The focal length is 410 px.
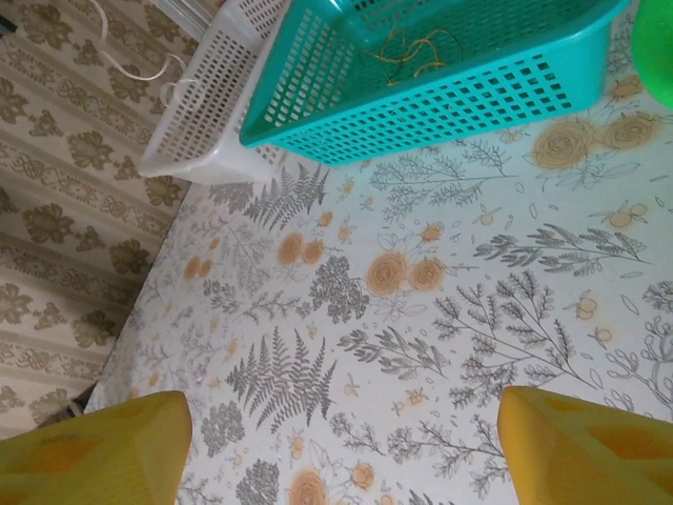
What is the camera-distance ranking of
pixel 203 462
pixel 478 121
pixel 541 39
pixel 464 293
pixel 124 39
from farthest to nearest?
pixel 124 39, pixel 203 462, pixel 478 121, pixel 464 293, pixel 541 39

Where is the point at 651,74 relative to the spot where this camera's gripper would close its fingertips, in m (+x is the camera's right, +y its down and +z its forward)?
(0.142, -0.117, 0.093)

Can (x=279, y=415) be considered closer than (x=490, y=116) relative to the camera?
No

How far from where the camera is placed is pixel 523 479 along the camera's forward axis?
0.274 ft

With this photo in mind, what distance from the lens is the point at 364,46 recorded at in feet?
1.730

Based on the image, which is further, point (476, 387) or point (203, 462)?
point (203, 462)

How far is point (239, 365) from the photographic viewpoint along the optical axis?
1.467 feet

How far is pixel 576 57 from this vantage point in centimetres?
24.3

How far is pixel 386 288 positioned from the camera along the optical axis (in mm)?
360

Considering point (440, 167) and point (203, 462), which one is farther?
point (203, 462)

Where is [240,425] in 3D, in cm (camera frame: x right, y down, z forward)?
(-9.9, 17.3, 40.8)

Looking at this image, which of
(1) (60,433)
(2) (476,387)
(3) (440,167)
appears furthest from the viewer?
(3) (440,167)

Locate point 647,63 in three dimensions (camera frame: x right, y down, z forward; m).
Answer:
(0.143, -0.088, 0.189)

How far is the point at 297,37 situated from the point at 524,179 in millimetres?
325

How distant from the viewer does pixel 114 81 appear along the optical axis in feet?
2.340

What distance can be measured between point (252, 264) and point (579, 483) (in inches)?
18.47

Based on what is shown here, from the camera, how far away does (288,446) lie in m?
0.358

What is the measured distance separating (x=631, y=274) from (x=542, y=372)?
80mm

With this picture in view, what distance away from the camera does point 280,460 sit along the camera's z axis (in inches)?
14.10

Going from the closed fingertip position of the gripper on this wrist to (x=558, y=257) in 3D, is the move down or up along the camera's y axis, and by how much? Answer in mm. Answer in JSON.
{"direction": "up", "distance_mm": 32}

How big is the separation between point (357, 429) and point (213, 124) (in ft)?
1.863

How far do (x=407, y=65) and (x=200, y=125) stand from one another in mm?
381

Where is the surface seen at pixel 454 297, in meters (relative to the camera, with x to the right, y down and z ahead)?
(0.088, 0.034, 0.314)

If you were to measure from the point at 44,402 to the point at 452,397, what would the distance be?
0.710m

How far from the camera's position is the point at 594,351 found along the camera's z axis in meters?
0.240

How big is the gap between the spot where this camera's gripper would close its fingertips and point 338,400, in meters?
0.267

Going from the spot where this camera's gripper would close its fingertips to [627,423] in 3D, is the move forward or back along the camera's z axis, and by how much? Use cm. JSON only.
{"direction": "back", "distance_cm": 2.2}
